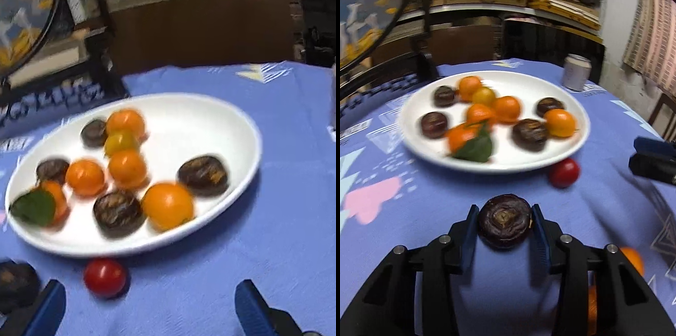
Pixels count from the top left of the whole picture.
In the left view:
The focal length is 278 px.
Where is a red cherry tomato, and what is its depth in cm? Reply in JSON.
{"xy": [105, 277], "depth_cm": 17.4}
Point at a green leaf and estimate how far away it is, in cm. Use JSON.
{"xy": [34, 207], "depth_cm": 21.1}
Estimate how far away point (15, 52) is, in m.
0.36
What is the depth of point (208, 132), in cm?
29.5
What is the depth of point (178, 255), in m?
0.20
